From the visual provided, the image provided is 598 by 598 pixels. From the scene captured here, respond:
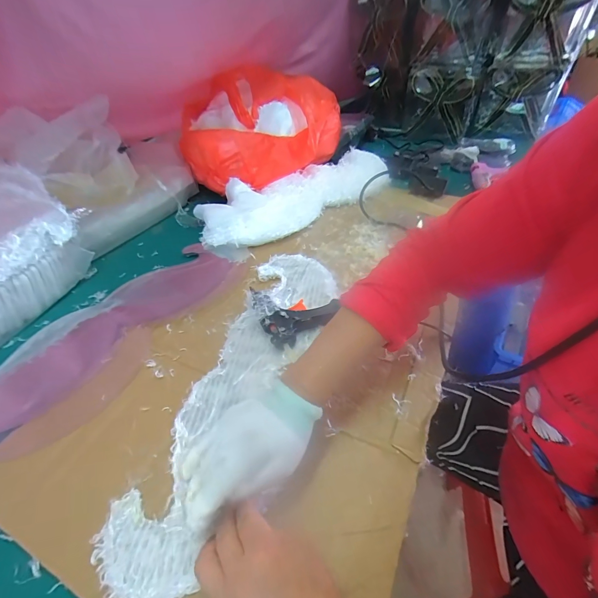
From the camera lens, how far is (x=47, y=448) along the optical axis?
0.351 metres

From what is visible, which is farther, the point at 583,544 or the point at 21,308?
the point at 21,308

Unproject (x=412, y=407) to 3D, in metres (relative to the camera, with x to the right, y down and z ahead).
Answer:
(0.123, 0.118, 0.359)

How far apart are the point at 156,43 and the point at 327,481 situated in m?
0.735

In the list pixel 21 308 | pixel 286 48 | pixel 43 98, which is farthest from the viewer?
pixel 286 48

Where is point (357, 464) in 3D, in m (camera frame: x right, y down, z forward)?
(0.057, 0.162, 0.326)

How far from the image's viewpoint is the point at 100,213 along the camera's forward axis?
626 mm

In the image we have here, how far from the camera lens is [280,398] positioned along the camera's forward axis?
294 millimetres

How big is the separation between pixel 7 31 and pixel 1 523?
58.8cm

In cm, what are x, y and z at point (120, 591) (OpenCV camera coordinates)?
(-13.6, 22.2, 25.2)

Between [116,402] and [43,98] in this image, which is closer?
[116,402]

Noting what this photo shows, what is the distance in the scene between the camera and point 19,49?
47.6 centimetres

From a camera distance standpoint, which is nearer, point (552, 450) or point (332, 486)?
point (552, 450)

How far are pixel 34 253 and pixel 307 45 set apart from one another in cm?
101.8

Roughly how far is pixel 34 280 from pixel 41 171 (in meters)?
0.186

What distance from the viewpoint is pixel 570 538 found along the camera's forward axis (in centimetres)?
27.6

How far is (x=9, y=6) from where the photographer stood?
0.409 meters

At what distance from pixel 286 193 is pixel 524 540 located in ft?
2.103

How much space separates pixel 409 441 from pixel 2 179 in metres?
0.688

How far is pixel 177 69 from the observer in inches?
28.05

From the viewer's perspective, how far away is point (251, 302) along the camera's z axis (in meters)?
0.470

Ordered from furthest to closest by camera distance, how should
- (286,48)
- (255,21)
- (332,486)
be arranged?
(286,48), (255,21), (332,486)

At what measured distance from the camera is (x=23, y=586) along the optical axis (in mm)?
273
